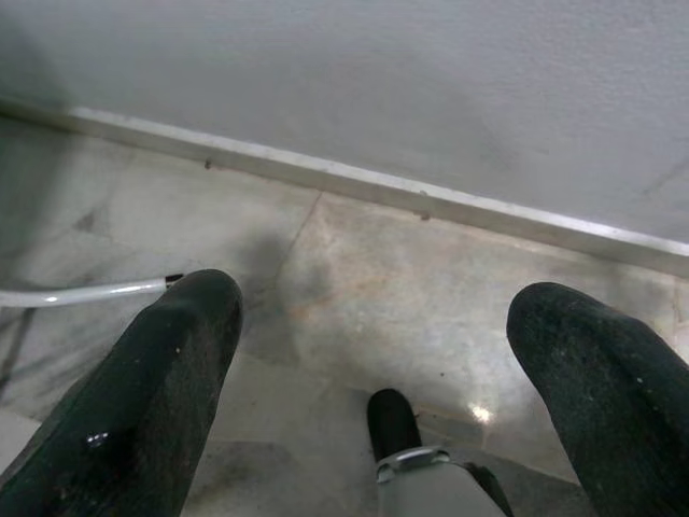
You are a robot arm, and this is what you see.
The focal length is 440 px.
point (433, 411) z distance from camera (centimeters): 64
range offset point (26, 378) behind point (503, 189) (centimeters): 18
camera depth of point (559, 127) (centimeters): 40
camera-to-point (470, 293) distance (centimeters): 66
camera depth of point (451, 231) (centimeters): 68
true distance point (470, 293) to point (433, 411) (centimeters): 19
Euclidean point (503, 189)–point (198, 227) (centimeters): 51
point (198, 227) distance to camera (centimeters): 76
